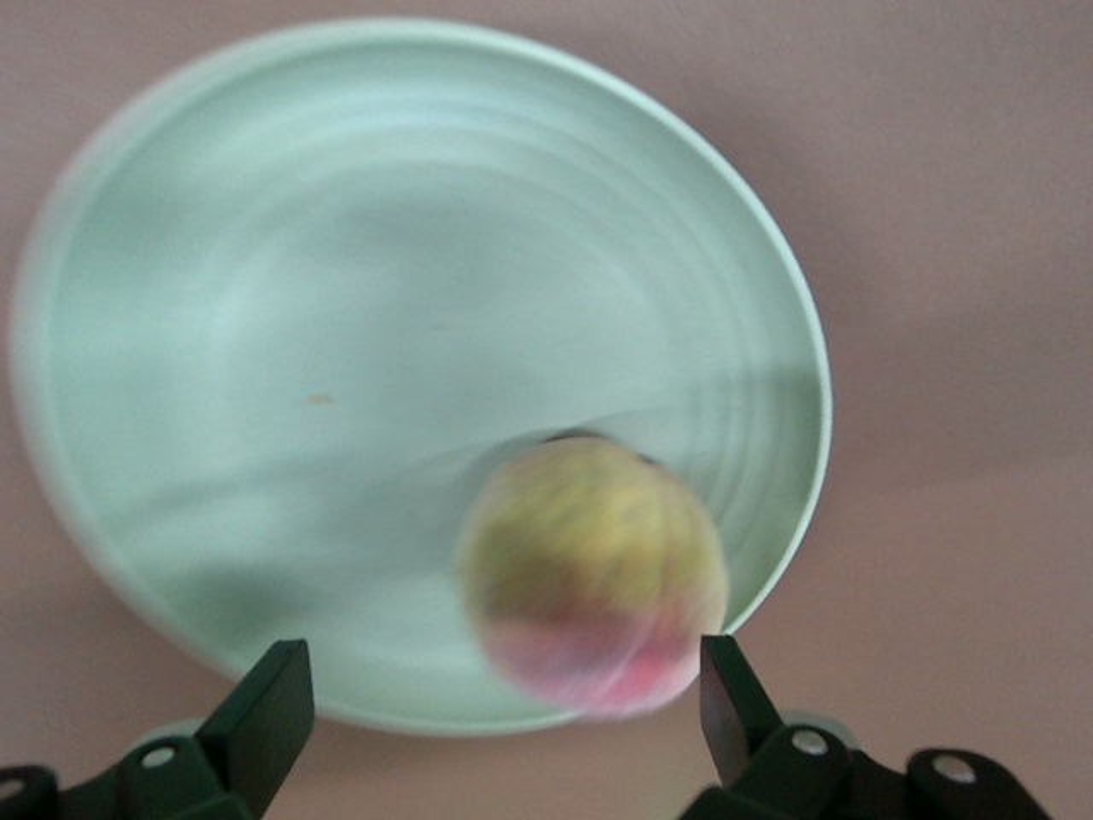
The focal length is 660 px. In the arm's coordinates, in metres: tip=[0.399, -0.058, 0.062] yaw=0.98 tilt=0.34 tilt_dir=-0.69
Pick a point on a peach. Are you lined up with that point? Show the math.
Peach: at (593, 573)
Spot straight below the gripper: (509, 630)
Offset right in the picture: about 0.021 m
Offset up in the picture: about 0.015 m
Picture right, in the arm's axes = (cos(yaw), sin(yaw)) = (cos(0.98), sin(0.98)) = (0.557, 0.830)
Picture up, in the arm's axes = (-sin(yaw), cos(yaw)) = (-0.830, 0.557)
Move = offset right * picture right + offset up * picture up = 0.021 * (0.557, 0.830) + 0.015 * (-0.830, 0.557) = (-0.001, 0.026) m
New position = tip + move = (0.399, -0.058) + (-0.001, 0.026) = (0.398, -0.032) m
Distance to move = sqrt((-0.001)^2 + 0.026^2) = 0.026 m
Lined up (within 0.02 m)? 0.026 >= 0.02, so no
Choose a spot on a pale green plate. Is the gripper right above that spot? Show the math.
Pale green plate: at (366, 257)
Spot straight below the gripper: (509, 630)
Offset right in the picture: about -0.042 m
Offset up in the picture: about 0.083 m
Picture right, in the arm's axes = (cos(yaw), sin(yaw)) = (cos(0.98), sin(0.98)) = (0.557, 0.830)
Picture up, in the arm's axes = (-sin(yaw), cos(yaw)) = (-0.830, 0.557)
Move = offset right * picture right + offset up * picture up = -0.042 * (0.557, 0.830) + 0.083 * (-0.830, 0.557) = (-0.092, 0.011) m
New position = tip + move = (0.399, -0.058) + (-0.092, 0.011) = (0.307, -0.047) m
Distance to move = sqrt((-0.092)^2 + 0.011^2) = 0.093 m
Lined up (within 0.02 m)? 0.093 >= 0.02, so no
